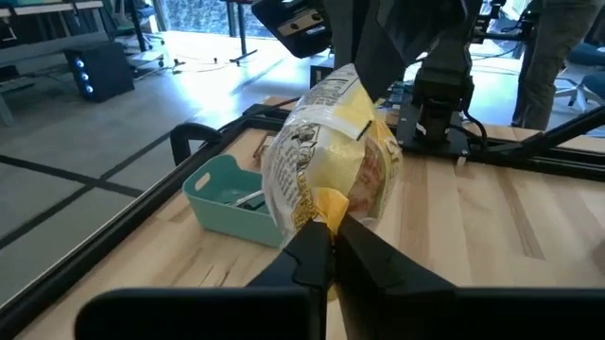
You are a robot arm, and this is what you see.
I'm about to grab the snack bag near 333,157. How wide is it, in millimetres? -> The snack bag near 333,157: about 55 millimetres.
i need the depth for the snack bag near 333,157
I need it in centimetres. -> Roughly 10.3 centimetres from the viewpoint.
